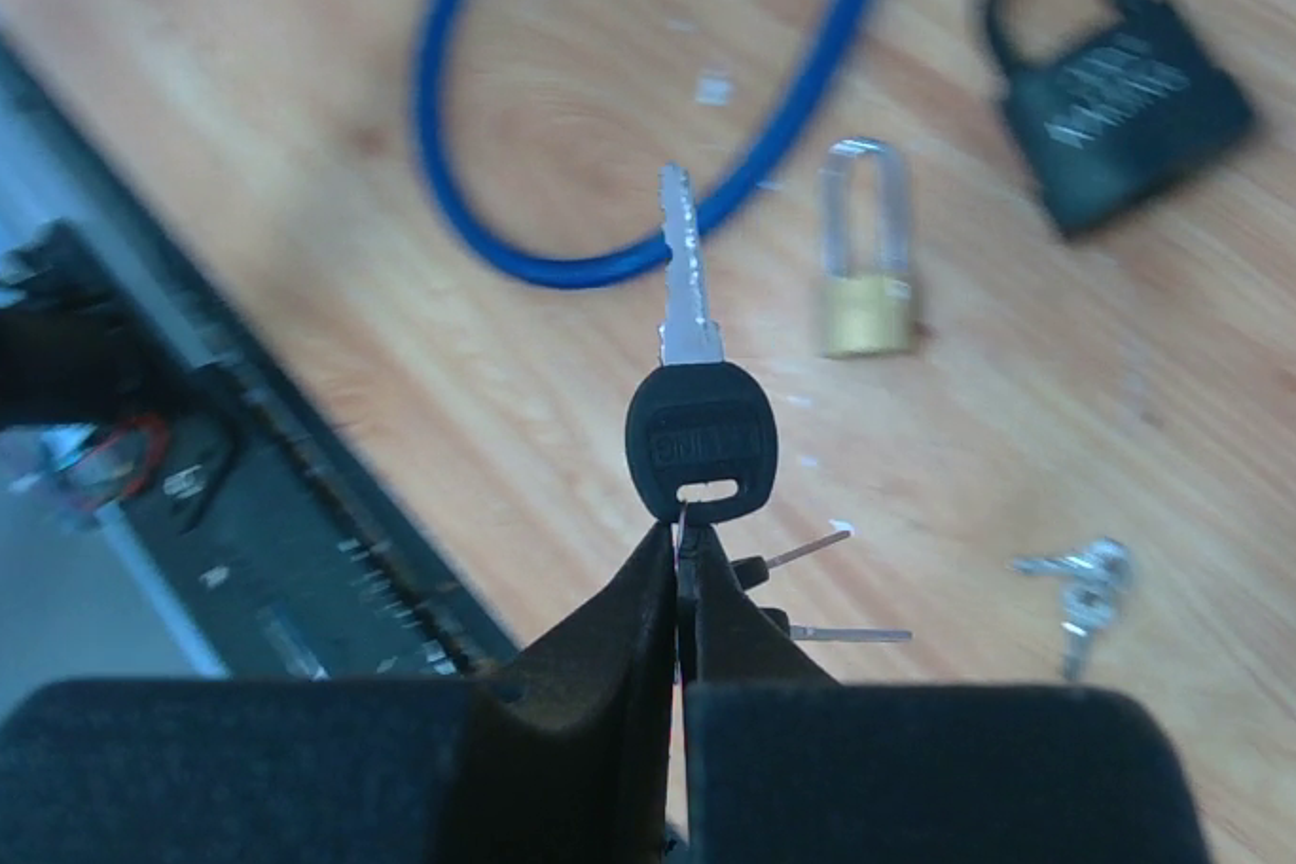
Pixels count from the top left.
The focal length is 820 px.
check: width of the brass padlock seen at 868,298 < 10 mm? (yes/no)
no
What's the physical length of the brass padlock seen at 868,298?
~75 mm
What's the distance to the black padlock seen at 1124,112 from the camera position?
~221 mm
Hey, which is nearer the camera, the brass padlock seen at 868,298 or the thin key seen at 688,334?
the thin key
